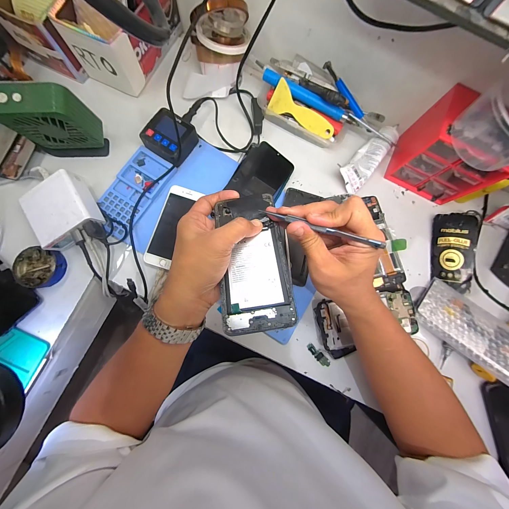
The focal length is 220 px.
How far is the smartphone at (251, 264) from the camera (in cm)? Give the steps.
Edges: (241, 196), (262, 332)
Actual span parallel to the image plane ≈ 15.4 cm
Span in the image = √((262 − 241)² + (332 − 196)²) = 138 px
Distance from the camera = focal length × actual span ÷ span in the image = 220 × 15.4 ÷ 138 = 24.6 cm
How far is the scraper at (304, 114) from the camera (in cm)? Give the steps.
Edges: (275, 87), (330, 140)
Actual span parallel to the image plane ≈ 13.4 cm
Span in the image = √((330 − 275)² + (140 − 87)²) = 76 px
Distance from the camera = focal length × actual span ÷ span in the image = 220 × 13.4 ÷ 76 = 38.8 cm
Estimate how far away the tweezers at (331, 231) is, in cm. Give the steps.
Edges: (261, 211), (385, 247)
Actual span parallel to the image plane ≈ 13.4 cm
Span in the image = √((385 − 261)² + (247 − 211)²) = 129 px
Distance from the camera = focal length × actual span ÷ span in the image = 220 × 13.4 ÷ 129 = 22.9 cm
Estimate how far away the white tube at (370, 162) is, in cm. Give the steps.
Edges: (398, 131), (344, 184)
Actual span parallel to the image plane ≈ 13.9 cm
Span in the image = √((398 − 344)² + (184 − 131)²) = 76 px
Distance from the camera = focal length × actual span ÷ span in the image = 220 × 13.9 ÷ 76 = 40.2 cm
